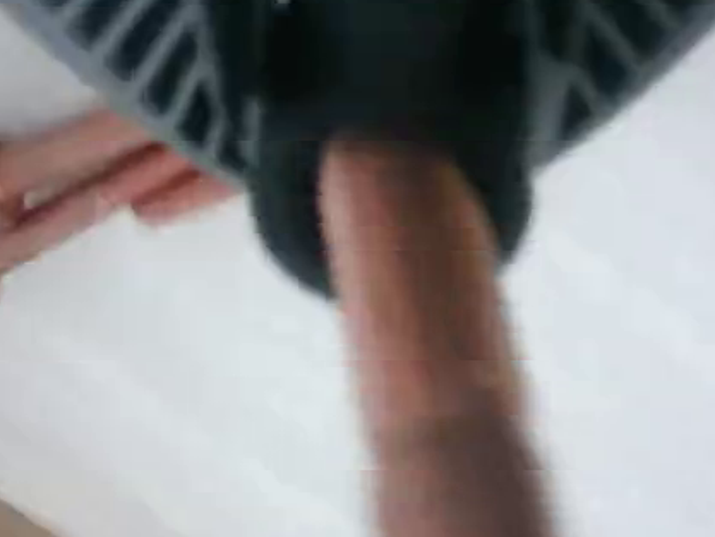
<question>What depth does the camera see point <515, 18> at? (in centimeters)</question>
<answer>7.8 centimeters</answer>
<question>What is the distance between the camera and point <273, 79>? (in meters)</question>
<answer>0.080 meters</answer>
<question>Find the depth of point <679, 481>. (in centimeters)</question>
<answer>29.2 centimeters</answer>
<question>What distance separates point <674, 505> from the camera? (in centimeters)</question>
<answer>28.5 centimeters</answer>
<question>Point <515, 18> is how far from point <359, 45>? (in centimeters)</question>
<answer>1.6 centimeters</answer>
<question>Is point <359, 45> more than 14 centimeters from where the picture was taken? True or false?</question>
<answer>false</answer>
